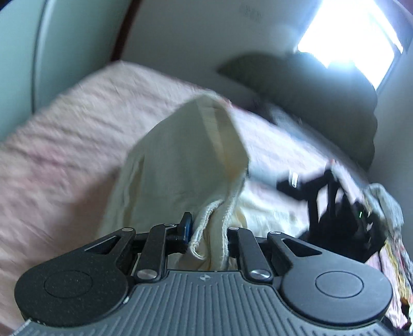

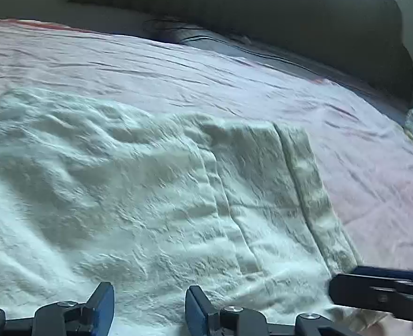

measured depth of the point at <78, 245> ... 0.163 metres
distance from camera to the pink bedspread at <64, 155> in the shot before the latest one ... 0.207 metres
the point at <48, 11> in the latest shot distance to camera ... 1.183 metres
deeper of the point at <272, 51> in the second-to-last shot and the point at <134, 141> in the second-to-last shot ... the point at <272, 51> in the second-to-last shot
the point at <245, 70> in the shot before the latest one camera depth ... 1.200 metres
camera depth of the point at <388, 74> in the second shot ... 1.868 metres
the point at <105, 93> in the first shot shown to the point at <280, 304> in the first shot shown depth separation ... 0.295 metres
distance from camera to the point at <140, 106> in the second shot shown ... 0.384 metres
